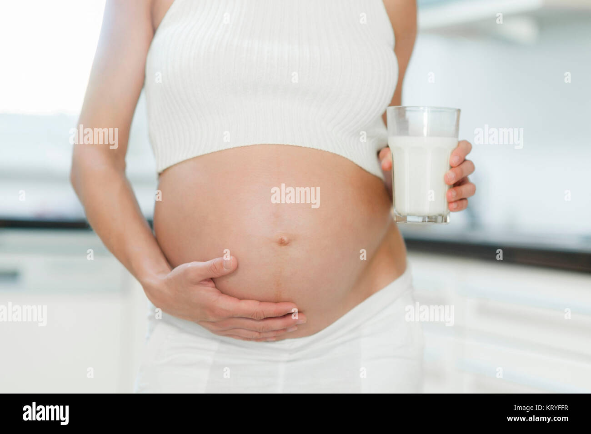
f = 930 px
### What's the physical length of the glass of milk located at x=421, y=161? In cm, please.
13.0

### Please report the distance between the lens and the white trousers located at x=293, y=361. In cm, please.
107.2

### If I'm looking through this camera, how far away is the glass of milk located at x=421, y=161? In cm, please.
103.0

